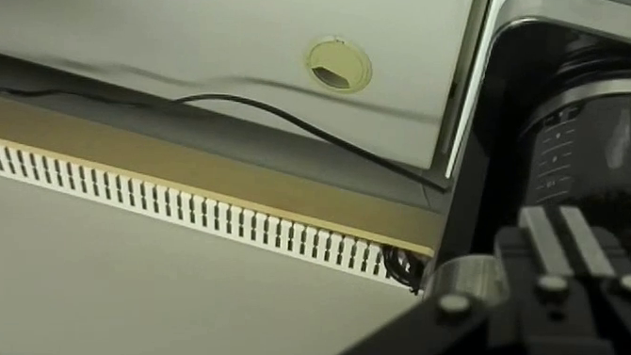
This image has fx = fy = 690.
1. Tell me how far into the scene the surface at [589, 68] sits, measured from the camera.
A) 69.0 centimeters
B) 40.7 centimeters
B
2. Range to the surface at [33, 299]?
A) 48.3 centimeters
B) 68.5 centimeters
B
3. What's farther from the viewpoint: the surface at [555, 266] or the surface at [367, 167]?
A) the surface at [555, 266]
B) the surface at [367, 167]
B
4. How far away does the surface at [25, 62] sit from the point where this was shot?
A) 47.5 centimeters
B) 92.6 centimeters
B
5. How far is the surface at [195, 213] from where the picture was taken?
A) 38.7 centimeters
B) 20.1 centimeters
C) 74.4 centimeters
C
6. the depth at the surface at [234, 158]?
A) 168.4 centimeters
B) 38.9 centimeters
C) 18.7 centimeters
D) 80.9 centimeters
D
